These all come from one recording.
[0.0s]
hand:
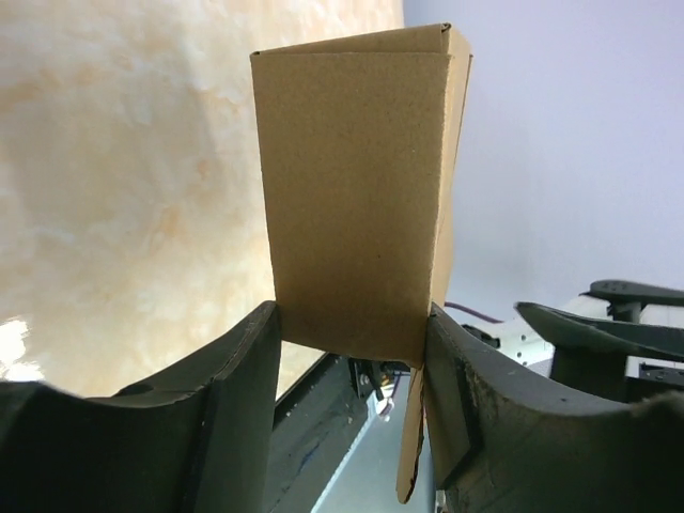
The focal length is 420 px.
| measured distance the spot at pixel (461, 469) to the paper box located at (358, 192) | 72 millimetres |
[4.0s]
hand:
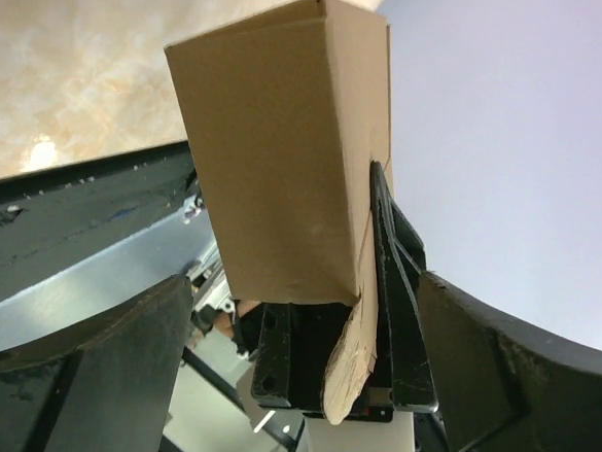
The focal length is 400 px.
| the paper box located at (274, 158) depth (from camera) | 123 millimetres |
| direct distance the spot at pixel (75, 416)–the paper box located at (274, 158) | 82 millimetres |
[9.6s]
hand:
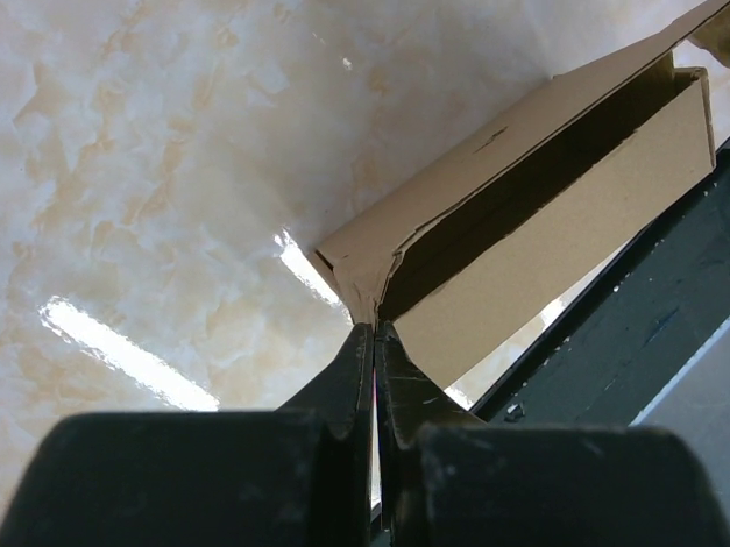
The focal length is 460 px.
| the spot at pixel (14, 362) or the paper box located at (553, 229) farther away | The spot at pixel (14, 362) |
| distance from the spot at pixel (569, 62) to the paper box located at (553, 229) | 152 millimetres |
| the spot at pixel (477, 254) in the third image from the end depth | 808 millimetres |
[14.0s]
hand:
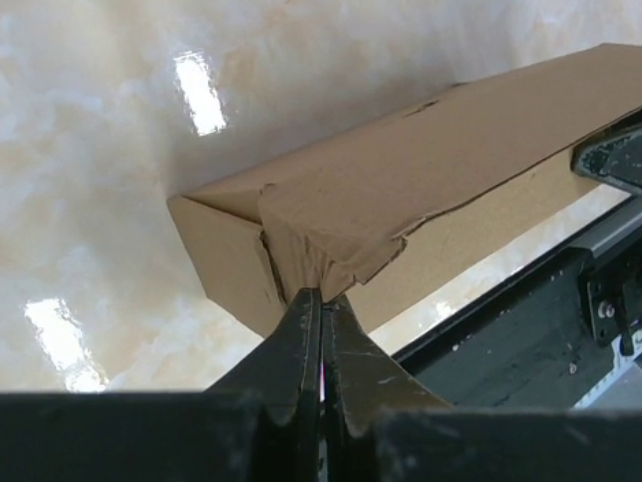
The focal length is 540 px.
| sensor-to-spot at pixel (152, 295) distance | 236 millimetres |
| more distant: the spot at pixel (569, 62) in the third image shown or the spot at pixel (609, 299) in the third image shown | The spot at pixel (609, 299) in the third image shown |
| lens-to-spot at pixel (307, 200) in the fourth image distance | 162 millimetres |
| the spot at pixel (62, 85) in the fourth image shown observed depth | 203 millimetres |
